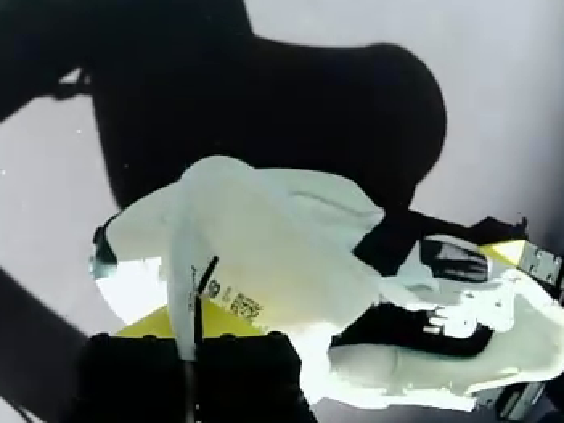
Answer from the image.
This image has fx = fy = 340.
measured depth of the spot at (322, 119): 8.0 inches
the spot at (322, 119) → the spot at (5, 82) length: 8.0 inches
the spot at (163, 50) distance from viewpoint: 6.8 inches
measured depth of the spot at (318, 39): 7.7 inches
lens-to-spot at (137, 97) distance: 6.8 inches
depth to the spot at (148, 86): 6.8 inches
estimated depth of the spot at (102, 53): 6.4 inches
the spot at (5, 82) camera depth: 5.8 inches
